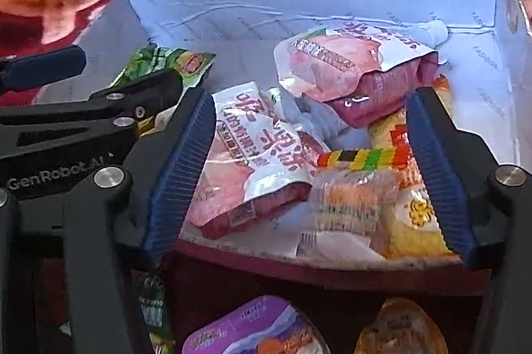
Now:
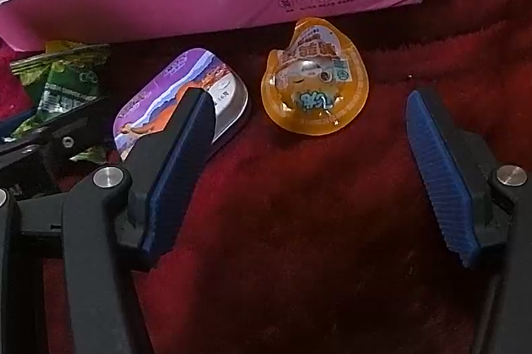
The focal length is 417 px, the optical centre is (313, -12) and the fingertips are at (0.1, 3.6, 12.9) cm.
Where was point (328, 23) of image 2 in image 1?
[420, 309]
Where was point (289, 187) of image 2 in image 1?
out of view
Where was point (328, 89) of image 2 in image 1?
out of view
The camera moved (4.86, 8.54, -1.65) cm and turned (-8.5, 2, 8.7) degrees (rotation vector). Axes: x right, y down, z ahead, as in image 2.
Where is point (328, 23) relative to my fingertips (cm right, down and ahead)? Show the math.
Same point in image 1: (420, 309)
Lens distortion: too large to triangulate
Depth by eye ~ 15.9 cm
Right of the camera = (x - centre x) * depth / focal length = (328 - 313) * 15.9 / 417 = 0.6 cm
Down from the camera = (y - centre y) * depth / focal length = (23 - (-12)) * 15.9 / 417 = 1.3 cm
From the fingertips = (right, down, depth) - fingertips = (0.6, 1.3, 15.9) - (0.1, 3.6, 12.9) = (0.5, -2.3, 3.0) cm
Would closing now pinch that exact spot? no
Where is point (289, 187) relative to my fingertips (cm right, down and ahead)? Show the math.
Same point in image 1: out of view, so can't triangulate
Depth by eye ~ 12.0 cm
Right of the camera ~ -0.7 cm
Down from the camera ~ 6.2 cm
From the fingertips = (right, down, depth) - fingertips = (-0.7, 6.2, 12.0) - (0.1, 3.6, 12.9) = (-0.8, 2.6, -0.9) cm
Would closing now pinch that exact spot? no
